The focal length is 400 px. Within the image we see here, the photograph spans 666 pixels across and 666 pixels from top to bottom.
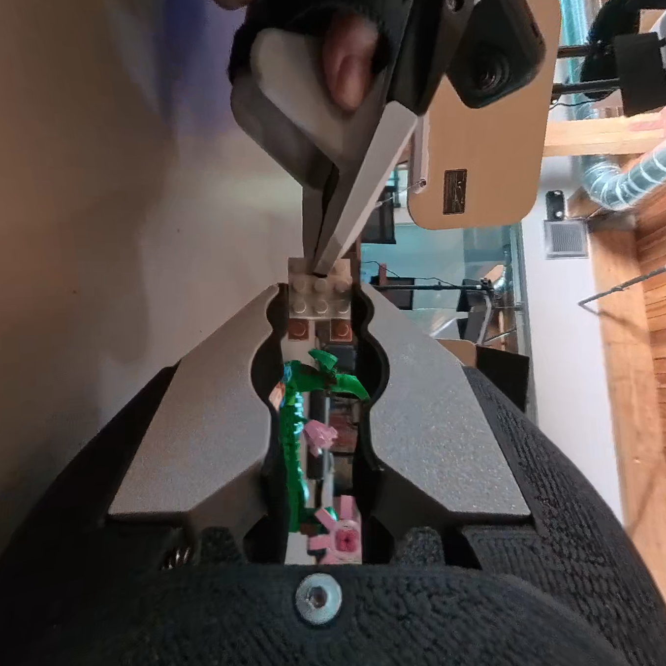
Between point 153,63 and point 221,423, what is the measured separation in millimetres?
123

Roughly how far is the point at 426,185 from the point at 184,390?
2.012 feet

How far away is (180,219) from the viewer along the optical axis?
14.7 cm

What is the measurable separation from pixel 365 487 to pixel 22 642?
5.4cm

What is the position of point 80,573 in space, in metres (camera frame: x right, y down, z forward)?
(-0.036, 0.034, 0.056)

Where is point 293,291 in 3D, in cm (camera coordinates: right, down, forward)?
(-1.5, -1.6, 14.6)

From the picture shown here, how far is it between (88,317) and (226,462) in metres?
0.055

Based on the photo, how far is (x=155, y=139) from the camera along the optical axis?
0.420 feet

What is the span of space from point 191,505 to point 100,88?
0.105m

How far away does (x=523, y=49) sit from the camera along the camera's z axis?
19.5 cm

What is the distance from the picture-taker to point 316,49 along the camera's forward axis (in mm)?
131

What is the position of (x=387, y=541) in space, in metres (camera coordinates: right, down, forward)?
(0.023, 0.089, 0.174)

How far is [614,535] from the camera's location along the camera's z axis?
0.063 metres

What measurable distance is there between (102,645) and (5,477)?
4.5cm

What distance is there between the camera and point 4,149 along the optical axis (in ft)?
0.237

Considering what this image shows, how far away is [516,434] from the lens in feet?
0.259

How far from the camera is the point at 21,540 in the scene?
0.196 feet

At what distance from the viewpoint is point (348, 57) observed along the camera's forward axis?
12.7 cm
